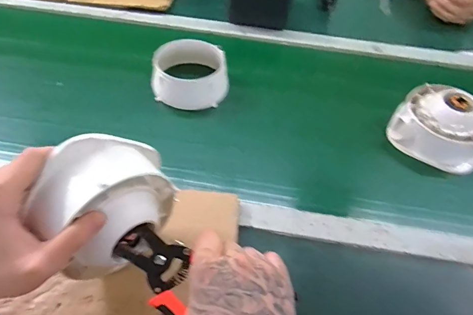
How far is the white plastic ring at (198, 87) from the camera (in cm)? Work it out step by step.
Edges: (150, 78), (228, 78)
Real size ~ 13.3 cm
Size in the image = 228 - 150 = 78 px
Focal length ~ 350 px
Depth = focal length * real size / size in the image = 350 * 13.3 / 78 = 59.7 cm
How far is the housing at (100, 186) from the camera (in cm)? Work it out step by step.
Edges: (23, 206), (173, 206)
Real size ~ 13.7 cm
Size in the image = 173 - 23 = 150 px
Depth = focal length * real size / size in the image = 350 * 13.7 / 150 = 32.0 cm
